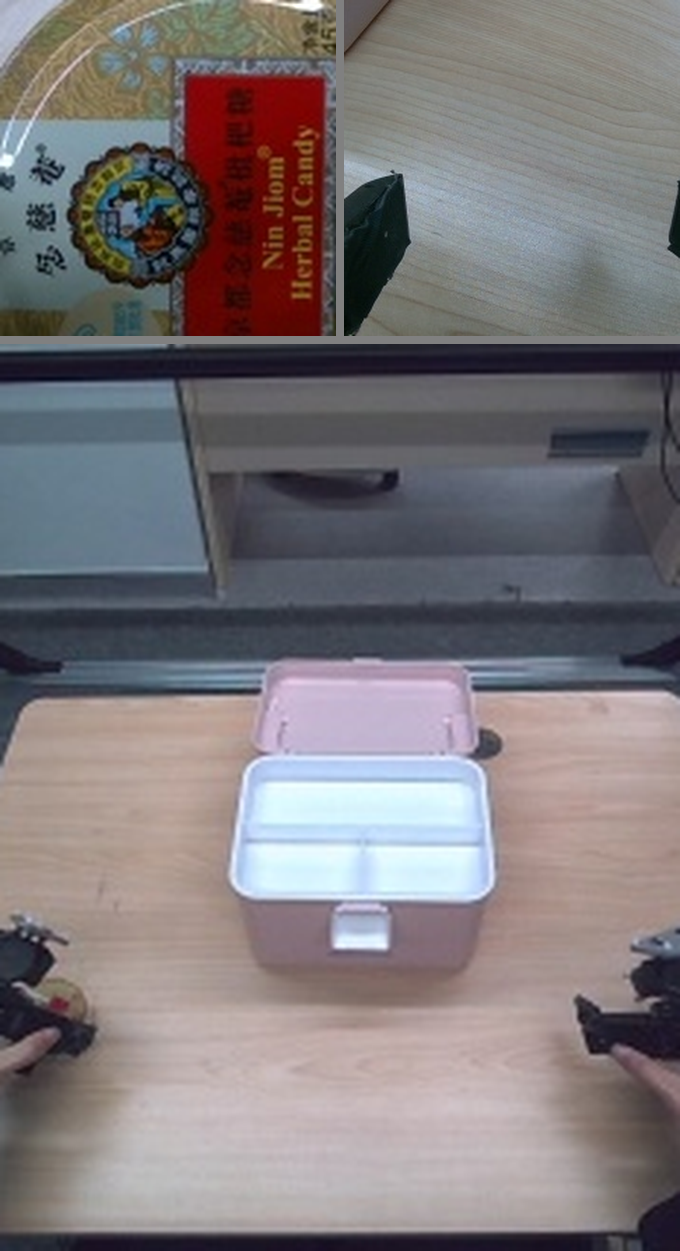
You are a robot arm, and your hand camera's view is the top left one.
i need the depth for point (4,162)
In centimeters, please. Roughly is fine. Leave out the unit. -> 8
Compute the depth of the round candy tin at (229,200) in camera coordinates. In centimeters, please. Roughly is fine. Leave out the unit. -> 8
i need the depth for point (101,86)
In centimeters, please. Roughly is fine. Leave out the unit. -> 7
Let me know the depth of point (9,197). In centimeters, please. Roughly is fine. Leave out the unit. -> 8
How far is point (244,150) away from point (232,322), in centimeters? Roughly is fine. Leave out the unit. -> 2
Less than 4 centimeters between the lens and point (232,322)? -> no
